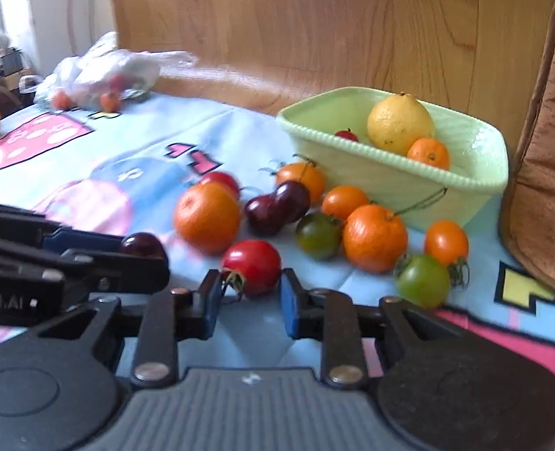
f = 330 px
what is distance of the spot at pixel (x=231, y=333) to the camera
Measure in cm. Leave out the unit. 15
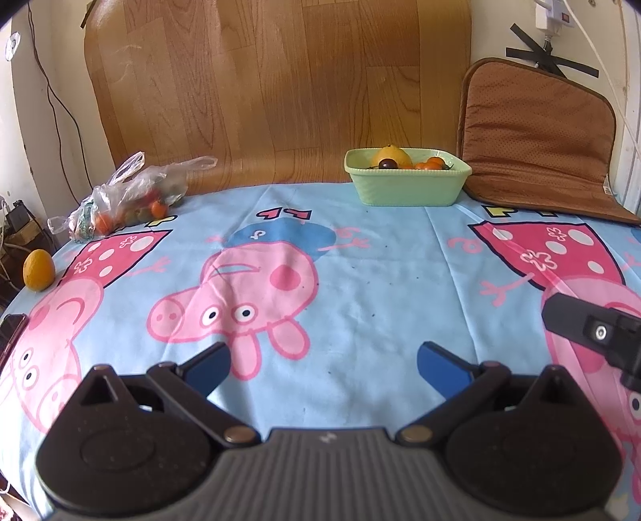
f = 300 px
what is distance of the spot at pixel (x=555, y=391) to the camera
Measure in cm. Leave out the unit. 7
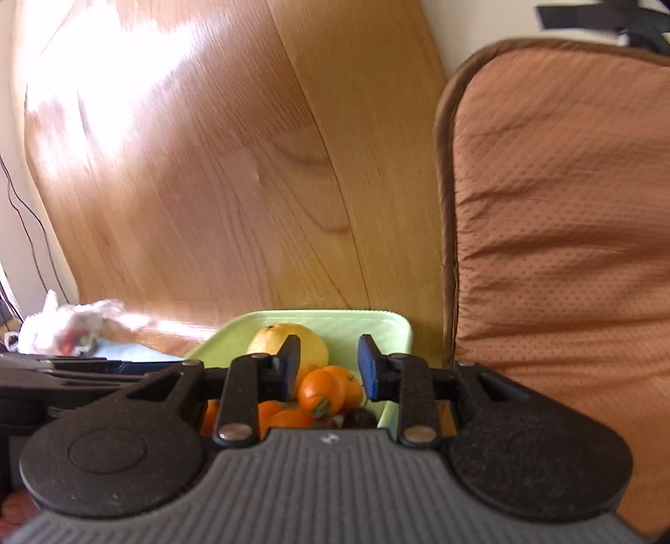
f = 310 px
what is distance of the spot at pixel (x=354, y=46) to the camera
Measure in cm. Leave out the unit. 15
